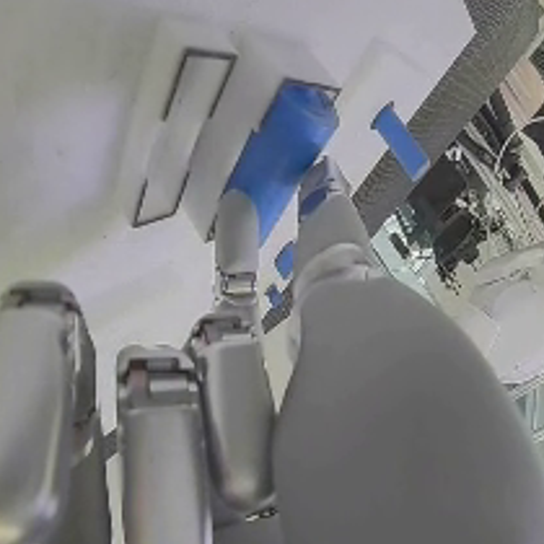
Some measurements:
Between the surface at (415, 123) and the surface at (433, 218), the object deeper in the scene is the surface at (433, 218).
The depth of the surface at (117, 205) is 0.120m.
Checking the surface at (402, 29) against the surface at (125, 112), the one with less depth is the surface at (125, 112).
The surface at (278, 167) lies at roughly 0.123m from the camera.
